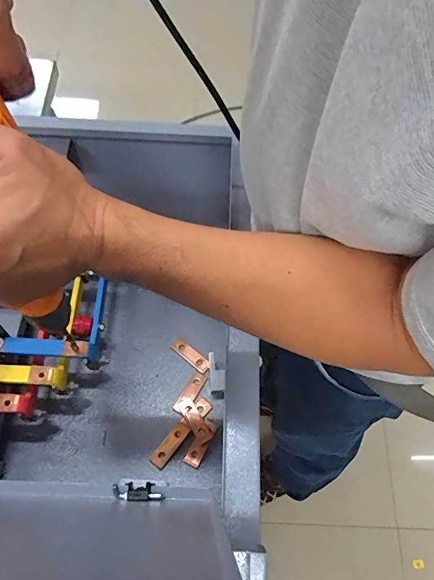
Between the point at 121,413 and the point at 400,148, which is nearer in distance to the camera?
the point at 400,148

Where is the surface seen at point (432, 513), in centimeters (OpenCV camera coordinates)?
(56.6, 58.7, 109.8)

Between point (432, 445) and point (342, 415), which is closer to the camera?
point (342, 415)

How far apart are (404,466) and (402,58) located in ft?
3.94

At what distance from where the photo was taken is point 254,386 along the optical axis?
41.7 centimetres

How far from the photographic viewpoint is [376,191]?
0.637 ft

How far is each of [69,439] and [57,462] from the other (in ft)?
0.10

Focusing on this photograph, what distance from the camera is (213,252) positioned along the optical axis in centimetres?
28.0

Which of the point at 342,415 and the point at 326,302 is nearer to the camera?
the point at 326,302

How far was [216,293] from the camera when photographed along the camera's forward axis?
285 mm

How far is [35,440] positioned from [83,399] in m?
0.07

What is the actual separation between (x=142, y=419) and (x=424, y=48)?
19.23 inches

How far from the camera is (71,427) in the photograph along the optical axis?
21.04 inches

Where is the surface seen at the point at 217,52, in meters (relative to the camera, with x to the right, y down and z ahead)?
(-0.003, -1.257, 2.497)

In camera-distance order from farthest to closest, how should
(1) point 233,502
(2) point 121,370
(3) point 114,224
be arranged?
(2) point 121,370, (1) point 233,502, (3) point 114,224

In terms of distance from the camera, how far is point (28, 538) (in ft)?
1.58

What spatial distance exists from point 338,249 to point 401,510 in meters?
1.09

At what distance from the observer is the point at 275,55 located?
261 mm

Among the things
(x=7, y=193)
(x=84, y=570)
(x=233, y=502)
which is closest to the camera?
(x=7, y=193)

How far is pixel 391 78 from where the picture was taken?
0.567 feet

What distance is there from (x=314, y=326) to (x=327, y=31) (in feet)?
0.51

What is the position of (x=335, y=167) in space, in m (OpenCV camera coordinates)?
(0.059, -0.060, 0.227)

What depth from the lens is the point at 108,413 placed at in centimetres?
54.8
